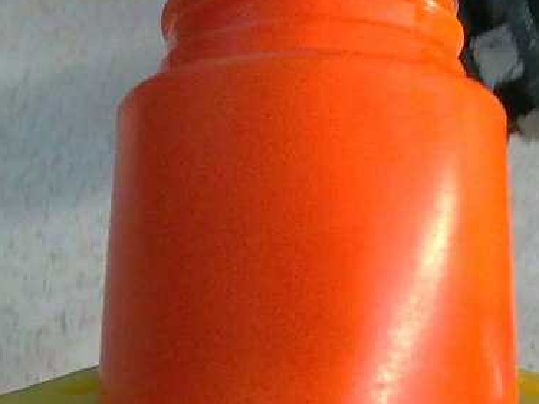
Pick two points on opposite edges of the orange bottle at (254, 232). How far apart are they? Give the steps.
Real span ≈ 4.5 cm
Opposite edges: (111, 232), (509, 232)
Span in the image = 509 - 111 = 398 px
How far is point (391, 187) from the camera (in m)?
0.053
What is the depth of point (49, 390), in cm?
7.4
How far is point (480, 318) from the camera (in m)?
0.058
